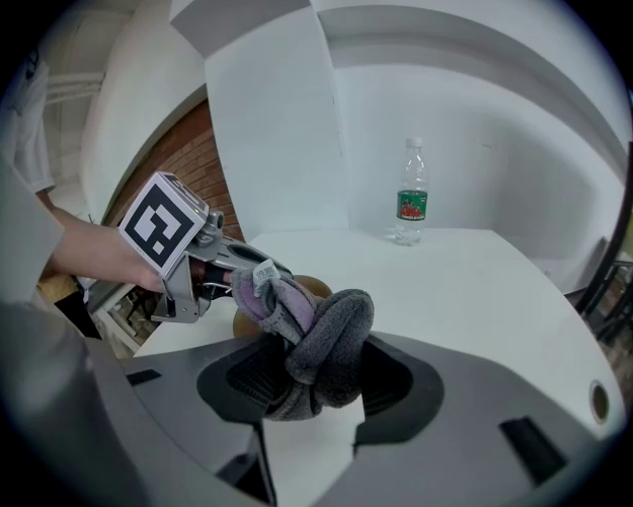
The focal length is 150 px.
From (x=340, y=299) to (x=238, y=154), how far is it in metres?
0.543

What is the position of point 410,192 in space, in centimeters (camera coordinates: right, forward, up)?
(19.0, 26.8, 12.4)

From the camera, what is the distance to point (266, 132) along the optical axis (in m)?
0.362

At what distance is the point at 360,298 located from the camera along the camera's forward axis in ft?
0.310

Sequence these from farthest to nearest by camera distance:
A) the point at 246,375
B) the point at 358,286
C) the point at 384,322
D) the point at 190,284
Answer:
1. the point at 358,286
2. the point at 384,322
3. the point at 190,284
4. the point at 246,375

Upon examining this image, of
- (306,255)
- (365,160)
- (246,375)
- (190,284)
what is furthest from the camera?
(365,160)

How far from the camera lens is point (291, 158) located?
1.282 ft

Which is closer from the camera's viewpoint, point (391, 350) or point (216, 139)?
point (391, 350)

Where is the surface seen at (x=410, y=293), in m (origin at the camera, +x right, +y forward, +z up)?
(0.147, 0.213, -0.063)

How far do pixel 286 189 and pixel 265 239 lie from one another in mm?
176

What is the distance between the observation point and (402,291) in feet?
0.724

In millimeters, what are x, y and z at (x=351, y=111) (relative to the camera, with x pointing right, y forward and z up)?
(123, 414, 500)

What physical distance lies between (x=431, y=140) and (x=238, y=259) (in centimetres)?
69.0

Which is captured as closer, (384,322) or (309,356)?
(309,356)

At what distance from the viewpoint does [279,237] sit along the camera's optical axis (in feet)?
1.598

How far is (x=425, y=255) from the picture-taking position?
0.946ft

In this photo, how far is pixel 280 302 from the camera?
0.305 feet

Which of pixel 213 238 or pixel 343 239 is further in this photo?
pixel 343 239

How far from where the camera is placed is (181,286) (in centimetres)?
12.1

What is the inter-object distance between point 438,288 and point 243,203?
59.6cm

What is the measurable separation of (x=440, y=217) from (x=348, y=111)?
54.4 cm

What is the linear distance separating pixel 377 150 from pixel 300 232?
1.335 ft

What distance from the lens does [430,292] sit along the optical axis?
205 millimetres
